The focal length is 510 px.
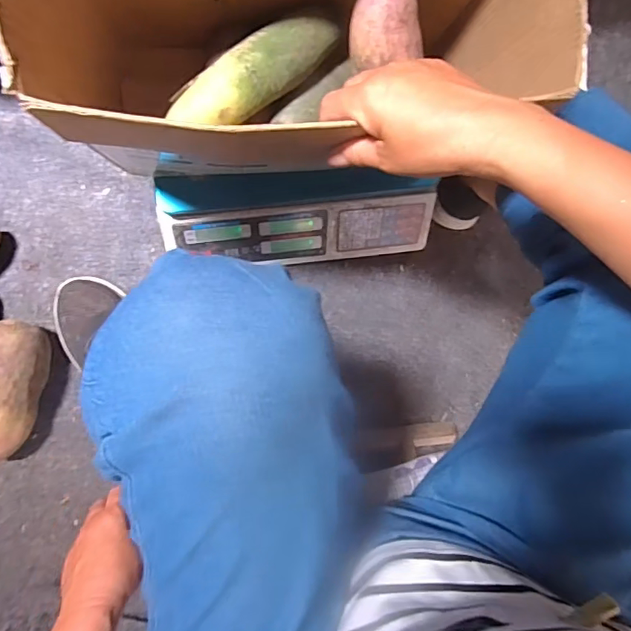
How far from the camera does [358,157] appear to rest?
0.333 meters

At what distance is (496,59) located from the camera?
1.408 feet

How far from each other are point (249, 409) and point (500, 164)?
181mm

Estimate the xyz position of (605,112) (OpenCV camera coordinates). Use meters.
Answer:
(0.251, -0.176, 0.413)

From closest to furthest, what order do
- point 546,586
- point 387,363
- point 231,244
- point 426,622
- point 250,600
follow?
point 250,600, point 426,622, point 546,586, point 231,244, point 387,363

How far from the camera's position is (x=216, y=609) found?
26.9 cm

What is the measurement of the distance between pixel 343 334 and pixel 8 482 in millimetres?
454

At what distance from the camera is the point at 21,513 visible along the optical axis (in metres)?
0.689

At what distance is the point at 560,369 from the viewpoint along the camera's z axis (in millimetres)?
356

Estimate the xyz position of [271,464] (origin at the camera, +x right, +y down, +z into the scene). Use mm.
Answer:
(-18, 62, 227)

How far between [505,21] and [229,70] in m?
0.239

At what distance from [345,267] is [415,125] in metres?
0.417

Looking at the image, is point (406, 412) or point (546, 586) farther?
point (406, 412)

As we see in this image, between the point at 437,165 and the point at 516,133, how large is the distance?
4.7 cm

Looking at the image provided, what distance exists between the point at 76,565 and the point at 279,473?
34.7 centimetres

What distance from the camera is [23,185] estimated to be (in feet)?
2.095

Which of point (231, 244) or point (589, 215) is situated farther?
point (231, 244)

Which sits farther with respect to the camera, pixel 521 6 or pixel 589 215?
pixel 521 6

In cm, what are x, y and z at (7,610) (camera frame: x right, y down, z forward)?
(-37.0, 35.2, 68.0)

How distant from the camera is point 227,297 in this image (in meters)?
0.227

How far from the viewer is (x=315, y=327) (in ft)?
0.778

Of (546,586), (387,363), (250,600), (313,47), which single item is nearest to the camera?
(250,600)

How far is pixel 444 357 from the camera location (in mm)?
723
